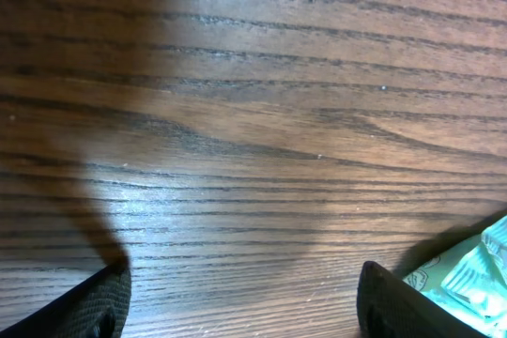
1. Estimate how far the green packet sits to the left or right of the gripper tips. Answer in a sentence.
To be in line with the green packet, the fingertips should slide 11.0 centimeters right.
2. how far ahead along the gripper direction is the green packet
Answer in a sentence.
In the pointing direction, the distance still to close between the jaws and the green packet is 3.3 centimeters.
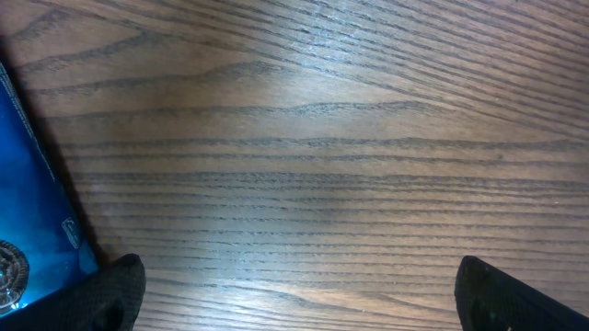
3. Estimate how far the blue Oreo pack sits to the left or right of the gripper tips. Answer in a sentence.
To be in line with the blue Oreo pack, the fingertips should slide 10.4 centimeters left.
4. how far ahead along the gripper direction is the blue Oreo pack
Answer in a sentence.
In the pointing direction, the distance still to close between the jaws and the blue Oreo pack is 2.4 centimeters.
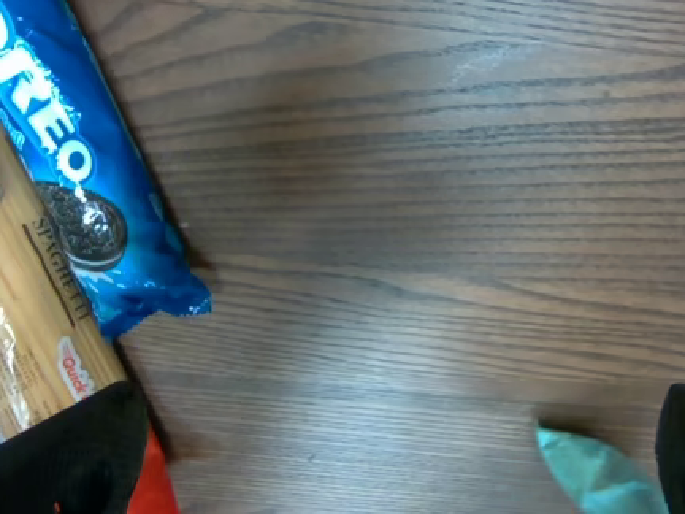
5. Estimate how far the blue Oreo pack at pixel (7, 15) sits to the left or right of the gripper tips. Answer in a sentence.
To be in line with the blue Oreo pack, the fingertips should slide 15.7 centimeters left.
6. how far ahead along the gripper direction is the blue Oreo pack
Answer in a sentence.
In the pointing direction, the distance still to close between the jaws and the blue Oreo pack is 15.2 centimeters.
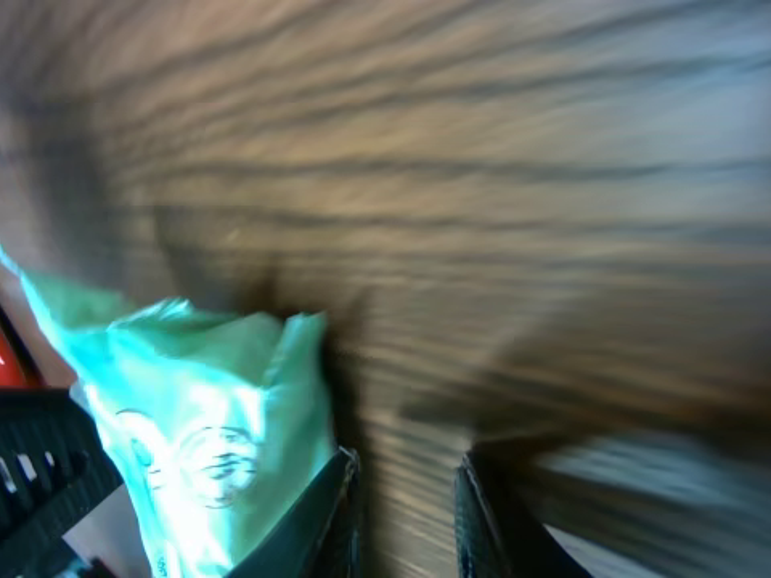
7. Estimate how far the teal packet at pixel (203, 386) sits to the left or right of the gripper tips. Answer in a sentence.
To be in line with the teal packet, the fingertips should slide 3.5 centimeters left.
